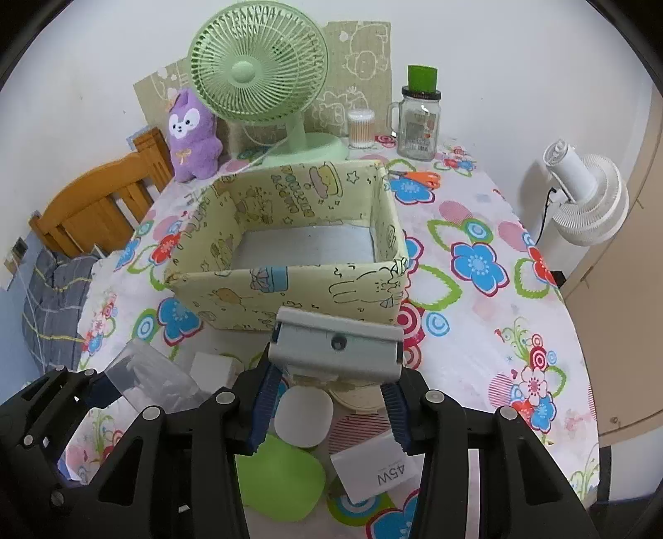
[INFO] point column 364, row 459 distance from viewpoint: 16 centimetres
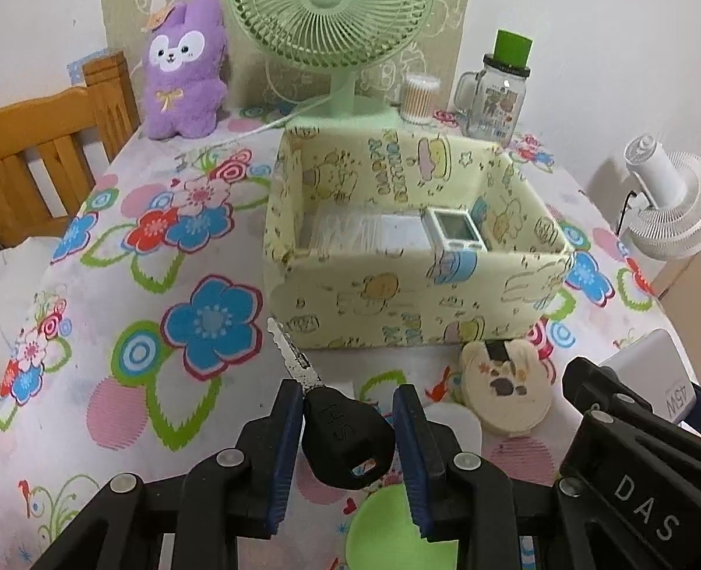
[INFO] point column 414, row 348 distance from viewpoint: 26 centimetres
